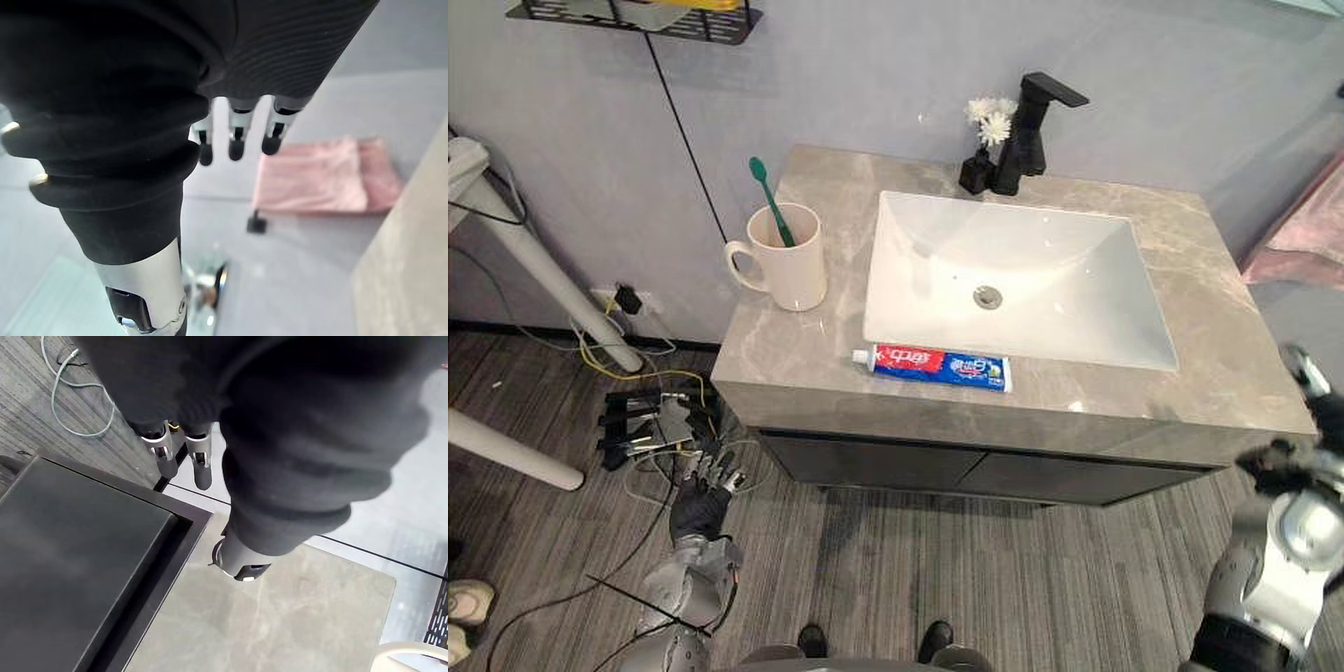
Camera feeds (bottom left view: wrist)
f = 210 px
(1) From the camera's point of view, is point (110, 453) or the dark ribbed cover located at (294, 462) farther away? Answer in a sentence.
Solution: Point (110, 453) lies farther out.
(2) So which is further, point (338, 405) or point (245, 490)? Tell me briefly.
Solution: Looks like point (245, 490).
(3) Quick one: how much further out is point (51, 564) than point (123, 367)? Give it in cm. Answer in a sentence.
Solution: Depth difference is 15.3 cm.
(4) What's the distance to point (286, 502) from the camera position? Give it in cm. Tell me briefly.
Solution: About 7.3 cm from the camera.
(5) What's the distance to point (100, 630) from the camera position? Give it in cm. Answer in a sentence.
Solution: It's 17.6 cm away.
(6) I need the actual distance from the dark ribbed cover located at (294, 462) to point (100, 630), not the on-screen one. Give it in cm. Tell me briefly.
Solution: Close to 20.6 cm.
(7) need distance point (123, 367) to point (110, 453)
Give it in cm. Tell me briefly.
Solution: Somewhere around 78.5 cm.
